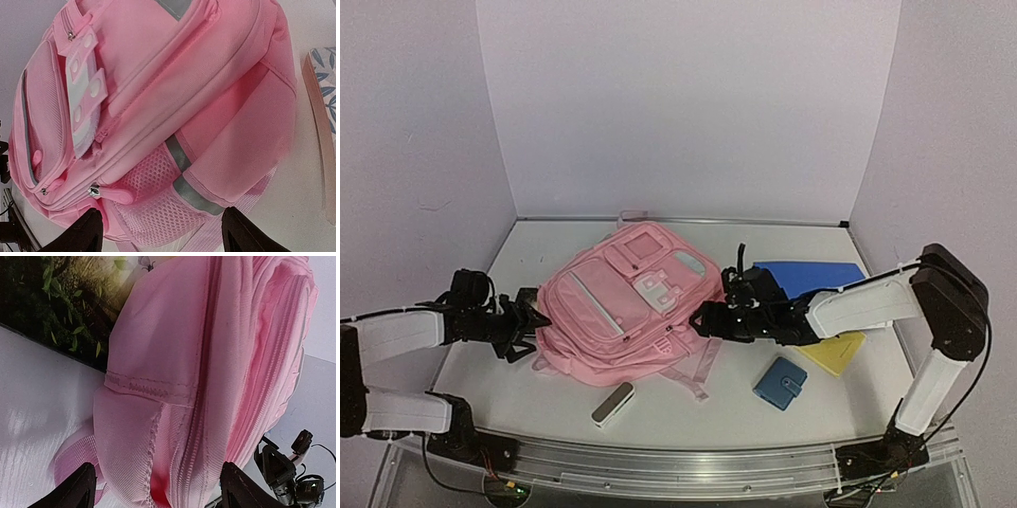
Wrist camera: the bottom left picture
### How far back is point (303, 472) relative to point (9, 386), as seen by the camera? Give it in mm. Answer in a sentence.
The depth of point (303, 472) minus the depth of point (9, 386) comes out to 565mm.

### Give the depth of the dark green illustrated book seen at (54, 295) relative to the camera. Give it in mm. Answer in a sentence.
The distance from the camera to the dark green illustrated book seen at (54, 295) is 72mm.

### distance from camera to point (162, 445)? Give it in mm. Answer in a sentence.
The distance between the camera and point (162, 445) comes out to 82mm.

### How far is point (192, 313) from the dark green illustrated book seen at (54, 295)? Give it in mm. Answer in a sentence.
The direct distance between point (192, 313) and the dark green illustrated book seen at (54, 295) works out to 65mm.

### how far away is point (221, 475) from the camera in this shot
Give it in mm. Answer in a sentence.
From the lens, point (221, 475) is about 93mm away.

